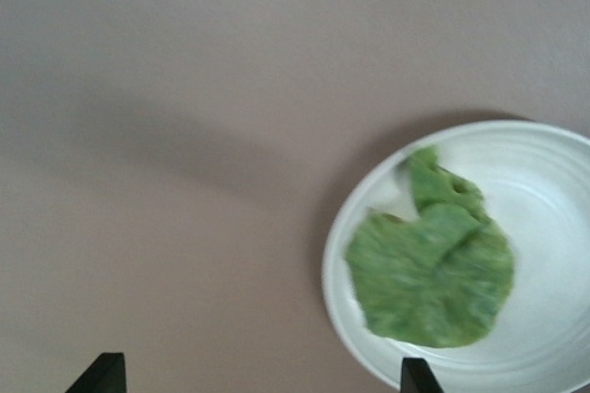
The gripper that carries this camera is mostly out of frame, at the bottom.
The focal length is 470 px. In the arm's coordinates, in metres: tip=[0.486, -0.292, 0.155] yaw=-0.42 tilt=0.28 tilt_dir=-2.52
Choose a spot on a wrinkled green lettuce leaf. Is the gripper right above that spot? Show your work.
Wrinkled green lettuce leaf: pixel (432, 275)
Spot straight below the gripper: (311, 219)
Error right in the image ≈ 0.078 m
Error up in the image ≈ -0.028 m
Image right, in the arm's axes = (cos(yaw), sin(yaw)) = (cos(-0.42), sin(-0.42)) = (0.913, -0.408)
Image up, in the arm's axes = (-sin(yaw), cos(yaw)) = (0.408, 0.913)
Move = error right × image right + error up × image up = 0.078 × (0.913, -0.408) + (-0.028) × (0.408, 0.913) = (0.060, -0.057) m
Target = tip + move = (0.486, -0.292) + (0.060, -0.057) = (0.546, -0.349) m
Length of the move = √(0.060² + (-0.057)²) = 0.083 m
Lined up (within 0.02 m)? 0.083 ≥ 0.02, so no
